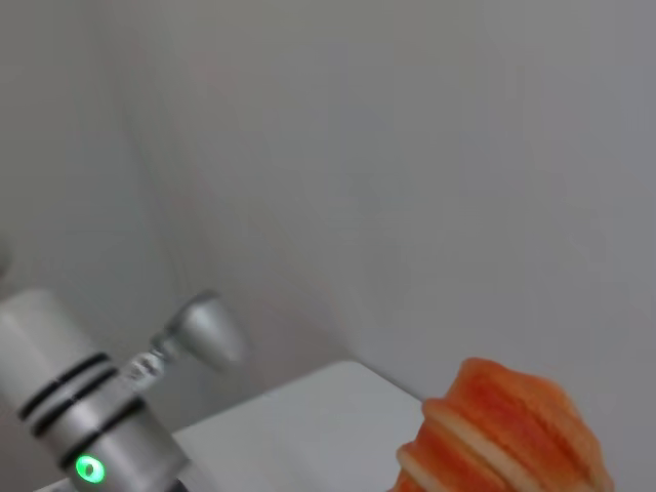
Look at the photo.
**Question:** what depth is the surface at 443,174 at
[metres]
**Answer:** 0.52 metres

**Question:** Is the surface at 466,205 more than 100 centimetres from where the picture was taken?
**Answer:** No

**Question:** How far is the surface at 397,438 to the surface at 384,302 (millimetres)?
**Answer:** 144 millimetres

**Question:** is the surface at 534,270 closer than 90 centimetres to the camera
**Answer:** Yes

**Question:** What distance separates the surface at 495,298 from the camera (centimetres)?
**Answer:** 53 centimetres

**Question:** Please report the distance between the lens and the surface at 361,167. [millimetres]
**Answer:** 607 millimetres

